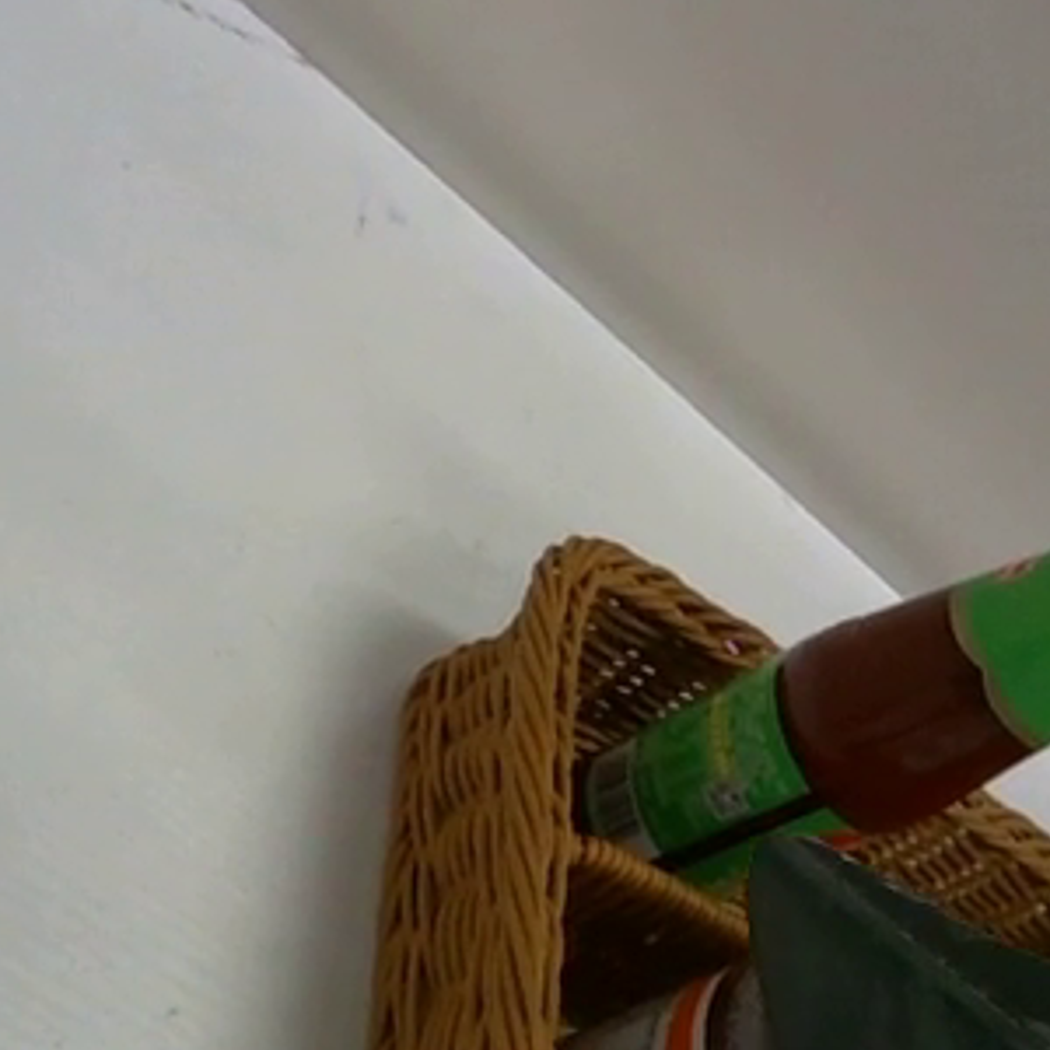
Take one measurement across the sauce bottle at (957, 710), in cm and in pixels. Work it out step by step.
Physical span ≈ 4.4 cm
Edge pixels: (912, 598), (985, 780)
Span in pixels = √((985 - 912)² + (780 - 598)²) = 196 px
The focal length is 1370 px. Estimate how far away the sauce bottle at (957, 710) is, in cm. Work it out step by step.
Depth = focal length × physical span / span in pixels = 1370 × 4.4 / 196 = 30.8 cm
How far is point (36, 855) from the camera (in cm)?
29.1
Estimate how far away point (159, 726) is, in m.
0.327
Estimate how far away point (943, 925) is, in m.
0.111
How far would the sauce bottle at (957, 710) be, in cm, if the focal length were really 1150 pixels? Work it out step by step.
Depth = focal length × physical span / span in pixels = 1150 × 4.4 / 196 = 25.8 cm
